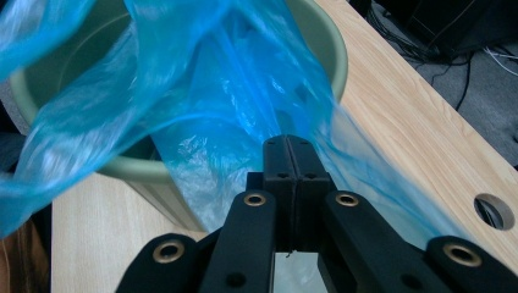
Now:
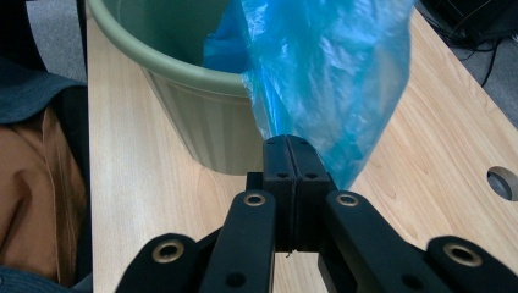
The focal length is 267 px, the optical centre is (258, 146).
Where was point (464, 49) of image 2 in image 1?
[440, 64]
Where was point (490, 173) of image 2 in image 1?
[478, 201]
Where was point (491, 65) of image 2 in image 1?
[468, 77]
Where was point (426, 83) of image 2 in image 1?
[401, 112]
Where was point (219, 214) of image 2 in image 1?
hidden
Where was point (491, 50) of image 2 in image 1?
[466, 63]
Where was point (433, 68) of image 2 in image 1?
[406, 96]
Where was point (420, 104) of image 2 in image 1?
[398, 134]
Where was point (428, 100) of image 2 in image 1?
[404, 130]
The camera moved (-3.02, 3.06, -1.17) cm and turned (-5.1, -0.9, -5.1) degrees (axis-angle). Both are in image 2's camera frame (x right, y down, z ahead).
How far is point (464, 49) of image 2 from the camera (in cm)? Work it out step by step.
Same point in image 1: (440, 64)
Lens distortion: small
Corrected for the turn = (440, 64) rotated by (5.1, 0.9, 5.1) degrees = (460, 54)
Parallax in y = 54 − 49 = 5 px, too small to triangulate
Depth ≈ 143.1 cm
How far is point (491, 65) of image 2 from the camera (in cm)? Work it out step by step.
Same point in image 1: (468, 77)
Lens distortion: small
Corrected for the turn = (468, 77) rotated by (5.1, 0.9, 5.1) degrees = (487, 70)
Parallax in y = 70 − 65 = 5 px, too small to triangulate
Depth ≈ 139.3 cm
